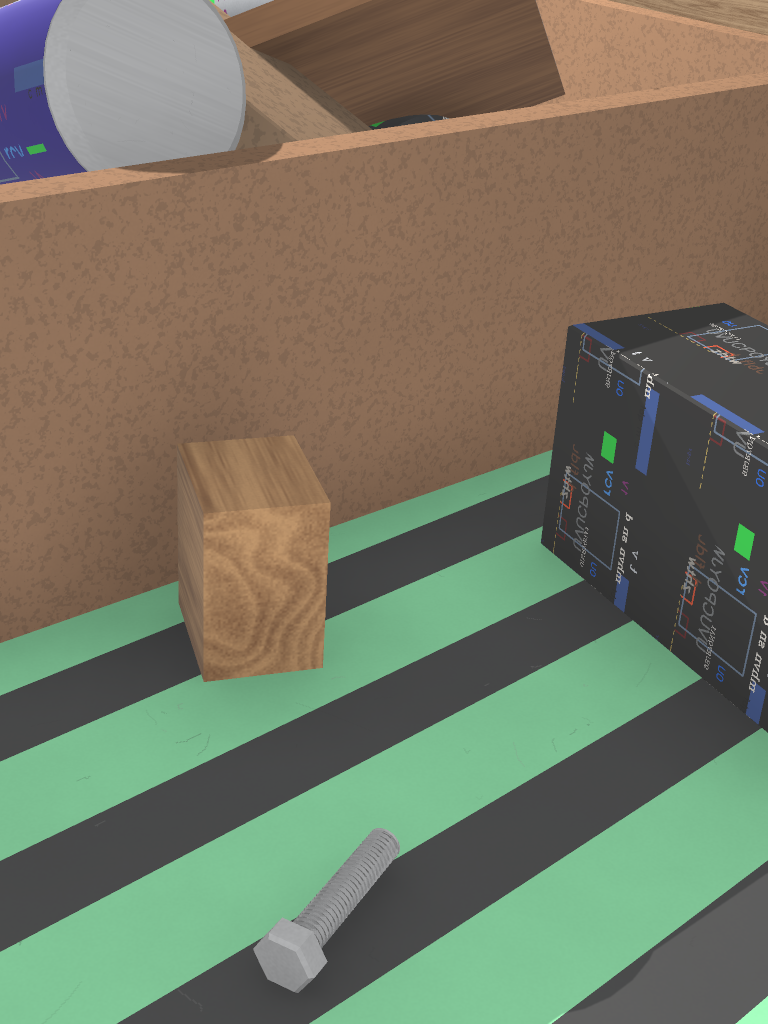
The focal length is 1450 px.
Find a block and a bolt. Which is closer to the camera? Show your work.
Block: at (252, 556), depth ≈ 36.7 cm
Bolt: at (323, 915), depth ≈ 29.5 cm
Compare the depths: 29.5 < 36.7
Closer: bolt
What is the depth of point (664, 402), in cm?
38.8
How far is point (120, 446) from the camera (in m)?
0.391
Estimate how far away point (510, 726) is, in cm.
37.2
